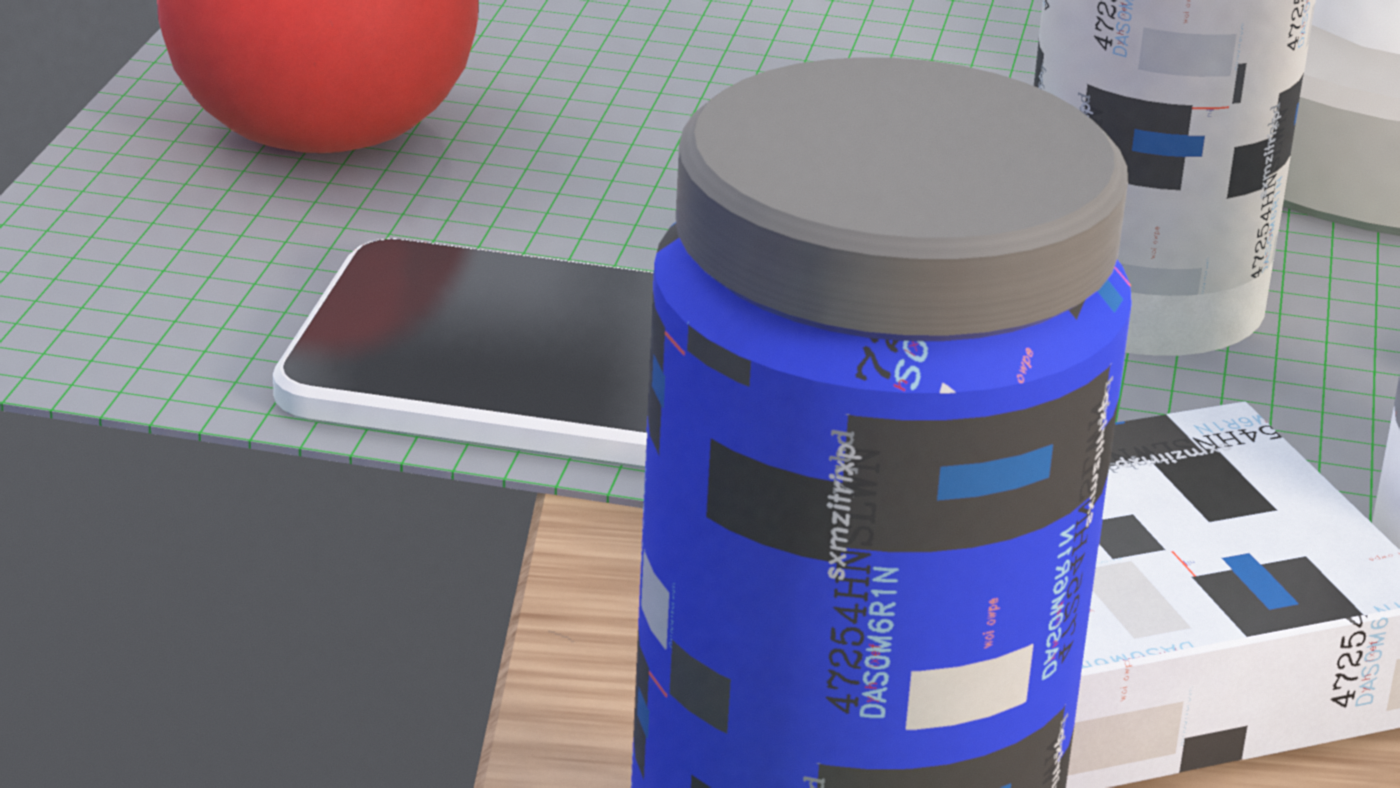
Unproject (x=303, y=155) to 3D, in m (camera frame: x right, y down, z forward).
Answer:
(-0.096, -0.058, 0.725)

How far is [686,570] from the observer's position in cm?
41.4

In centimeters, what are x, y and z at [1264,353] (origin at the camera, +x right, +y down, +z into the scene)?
(12.5, -0.9, 66.1)

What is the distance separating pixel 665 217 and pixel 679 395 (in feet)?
1.000

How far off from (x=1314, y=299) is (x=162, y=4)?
276 millimetres

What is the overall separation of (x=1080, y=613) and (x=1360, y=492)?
0.675 ft

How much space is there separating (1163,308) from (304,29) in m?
0.204

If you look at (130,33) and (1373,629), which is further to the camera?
(130,33)

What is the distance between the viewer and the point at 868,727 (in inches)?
16.16

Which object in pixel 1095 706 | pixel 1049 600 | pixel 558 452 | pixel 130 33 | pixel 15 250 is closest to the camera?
pixel 1049 600

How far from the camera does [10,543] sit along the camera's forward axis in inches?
77.10

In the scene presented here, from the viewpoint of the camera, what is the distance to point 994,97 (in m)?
0.416

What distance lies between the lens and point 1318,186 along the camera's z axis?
714 millimetres

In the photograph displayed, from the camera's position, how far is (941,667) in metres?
0.407

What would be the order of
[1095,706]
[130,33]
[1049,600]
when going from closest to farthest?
1. [1049,600]
2. [1095,706]
3. [130,33]

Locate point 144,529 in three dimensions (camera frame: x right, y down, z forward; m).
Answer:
(-0.368, 0.090, 1.980)

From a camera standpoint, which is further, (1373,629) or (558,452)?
(558,452)

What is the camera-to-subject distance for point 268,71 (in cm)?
68.8

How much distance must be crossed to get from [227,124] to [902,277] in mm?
364

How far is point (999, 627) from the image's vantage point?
1.336 ft

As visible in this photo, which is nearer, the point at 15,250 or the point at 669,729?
the point at 669,729

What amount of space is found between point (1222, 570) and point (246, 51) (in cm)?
27.3

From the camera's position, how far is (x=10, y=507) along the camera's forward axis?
1996 mm
